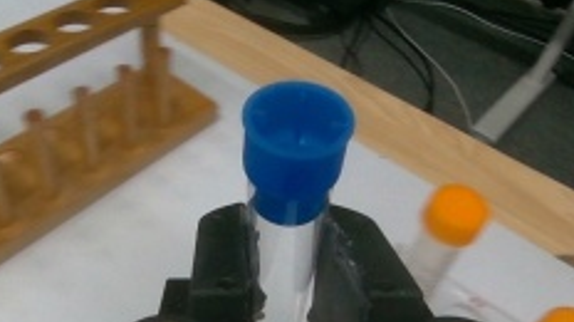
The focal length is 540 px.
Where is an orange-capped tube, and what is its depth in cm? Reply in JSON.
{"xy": [458, 209], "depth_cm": 18.4}
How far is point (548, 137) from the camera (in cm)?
141.1
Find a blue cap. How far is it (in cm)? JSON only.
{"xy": [298, 117], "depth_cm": 6.9}
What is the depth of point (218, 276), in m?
0.078
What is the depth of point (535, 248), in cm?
33.7
